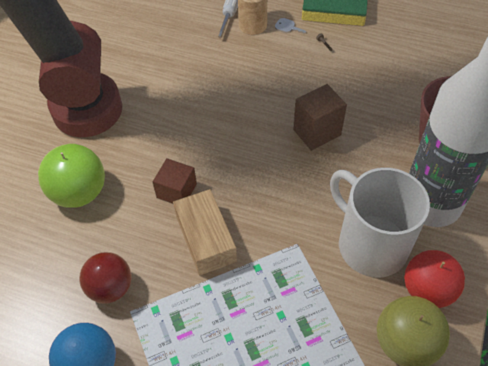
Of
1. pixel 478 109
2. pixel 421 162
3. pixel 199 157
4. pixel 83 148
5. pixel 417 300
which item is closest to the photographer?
pixel 478 109

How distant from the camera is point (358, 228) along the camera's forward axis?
2.085 ft

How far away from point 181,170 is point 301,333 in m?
0.241

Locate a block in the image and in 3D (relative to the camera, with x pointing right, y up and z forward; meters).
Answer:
(205,232), at (-0.044, -0.056, 0.693)

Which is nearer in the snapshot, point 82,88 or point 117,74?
point 82,88

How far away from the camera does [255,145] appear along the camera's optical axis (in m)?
0.808

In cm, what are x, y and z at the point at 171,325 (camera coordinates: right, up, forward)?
(-8.1, -15.9, 67.0)

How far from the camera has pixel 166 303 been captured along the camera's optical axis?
685 millimetres

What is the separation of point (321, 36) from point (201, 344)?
0.494 meters

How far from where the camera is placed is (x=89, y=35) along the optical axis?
76.3 centimetres

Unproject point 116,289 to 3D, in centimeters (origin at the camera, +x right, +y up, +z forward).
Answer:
(-13.8, -11.5, 65.2)

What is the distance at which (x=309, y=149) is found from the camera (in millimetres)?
803

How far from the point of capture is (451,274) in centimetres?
63.8

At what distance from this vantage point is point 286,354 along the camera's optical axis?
0.651 m

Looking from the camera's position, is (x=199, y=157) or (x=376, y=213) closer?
(x=376, y=213)

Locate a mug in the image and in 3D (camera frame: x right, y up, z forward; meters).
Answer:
(383,210), at (0.168, -0.033, 0.724)

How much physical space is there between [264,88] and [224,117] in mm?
77

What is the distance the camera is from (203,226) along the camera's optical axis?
69.8cm

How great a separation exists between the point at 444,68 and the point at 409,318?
0.429m
